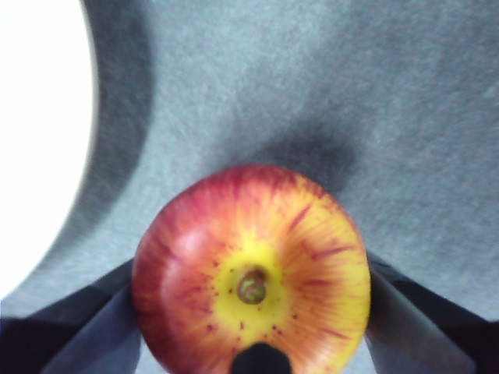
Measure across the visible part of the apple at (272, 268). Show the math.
Actual size ≈ 6.5 cm
Edge pixels: (133, 268), (368, 268)
Apparent size = 368 − 133 = 235 px
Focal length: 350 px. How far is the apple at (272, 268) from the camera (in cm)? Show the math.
Depth = focal length × actual size ÷ apparent size = 350 × 6.5 ÷ 235 = 9.7 cm
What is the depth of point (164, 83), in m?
0.151
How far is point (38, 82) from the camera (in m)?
0.148
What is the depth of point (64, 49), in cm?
13.3
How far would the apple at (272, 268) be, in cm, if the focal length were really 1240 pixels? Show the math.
Depth = focal length × actual size ÷ apparent size = 1240 × 6.5 ÷ 235 = 34.3 cm
